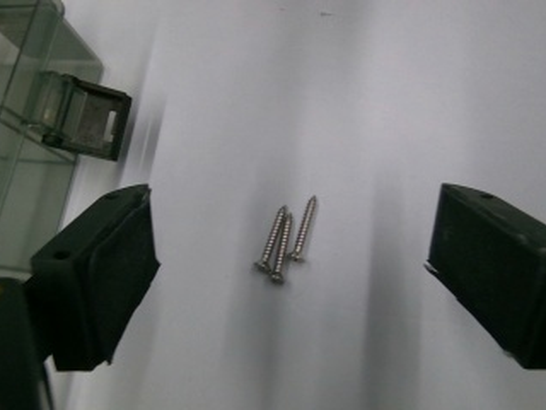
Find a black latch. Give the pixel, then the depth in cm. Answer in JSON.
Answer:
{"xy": [81, 115], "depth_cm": 13.3}

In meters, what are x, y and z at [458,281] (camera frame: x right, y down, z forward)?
(0.044, 0.018, 0.089)

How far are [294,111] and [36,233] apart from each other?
0.11 meters

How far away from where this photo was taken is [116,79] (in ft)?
0.53

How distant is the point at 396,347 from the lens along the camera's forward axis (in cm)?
11.9

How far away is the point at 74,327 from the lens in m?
0.07

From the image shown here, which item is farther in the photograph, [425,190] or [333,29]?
[333,29]

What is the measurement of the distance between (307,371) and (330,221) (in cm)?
5.1

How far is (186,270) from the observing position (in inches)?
5.29

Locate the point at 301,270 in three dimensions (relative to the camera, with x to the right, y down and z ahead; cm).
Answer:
(1.0, 2.3, 12.9)

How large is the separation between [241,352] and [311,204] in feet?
0.19

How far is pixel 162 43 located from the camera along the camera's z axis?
16.4cm

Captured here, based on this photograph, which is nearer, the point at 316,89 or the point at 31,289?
the point at 31,289

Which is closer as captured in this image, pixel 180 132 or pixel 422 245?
pixel 422 245

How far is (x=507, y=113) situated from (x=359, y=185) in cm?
6.0

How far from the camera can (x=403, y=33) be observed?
14.9cm

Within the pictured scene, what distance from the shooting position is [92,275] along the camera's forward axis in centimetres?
6.4

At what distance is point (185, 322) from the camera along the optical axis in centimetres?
13.0
